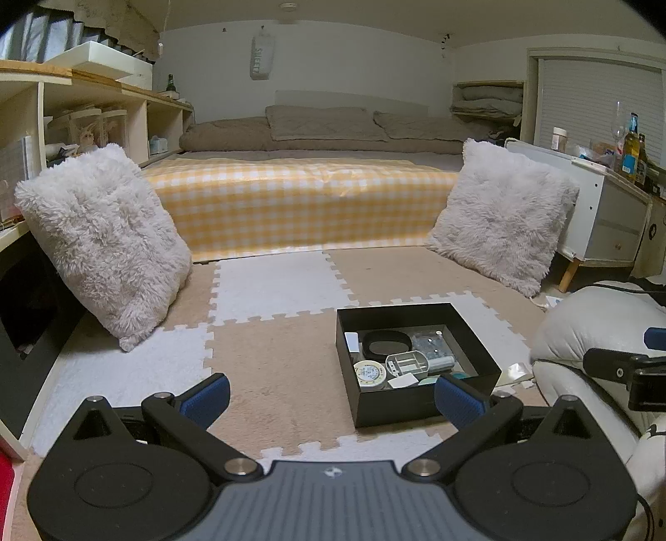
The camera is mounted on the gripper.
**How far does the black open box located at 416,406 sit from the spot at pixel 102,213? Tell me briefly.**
Somewhere around 568 mm.

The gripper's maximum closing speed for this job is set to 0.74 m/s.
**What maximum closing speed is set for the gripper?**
0.74 m/s

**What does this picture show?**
A gripper faces a small room with a black open box of small items on beige and white foam floor tiles, two fluffy pillows, and a bed with a yellow and white checked cover.

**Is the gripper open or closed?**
The gripper is open.

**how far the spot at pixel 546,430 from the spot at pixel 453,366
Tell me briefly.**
Around 412 mm, point to point.

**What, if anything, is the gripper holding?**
Nothing

